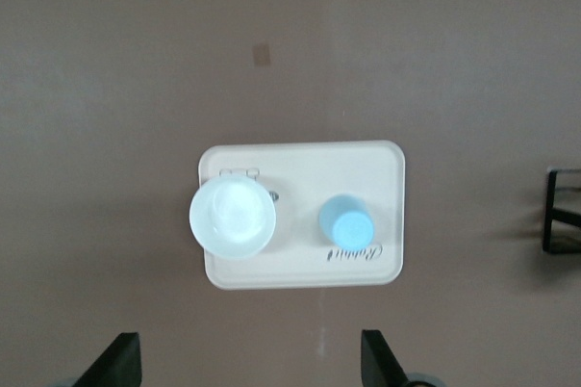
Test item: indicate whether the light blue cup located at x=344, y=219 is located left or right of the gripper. right
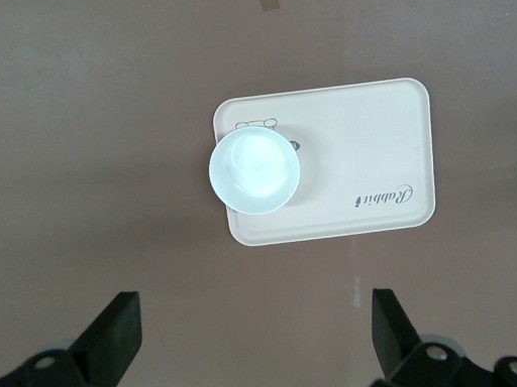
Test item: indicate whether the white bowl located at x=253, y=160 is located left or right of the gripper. left
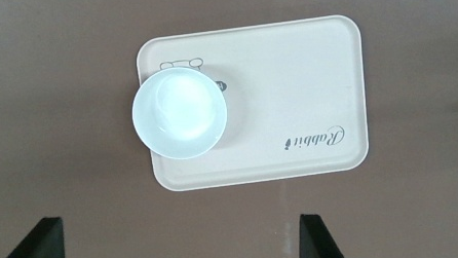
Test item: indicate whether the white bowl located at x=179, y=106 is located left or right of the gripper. left
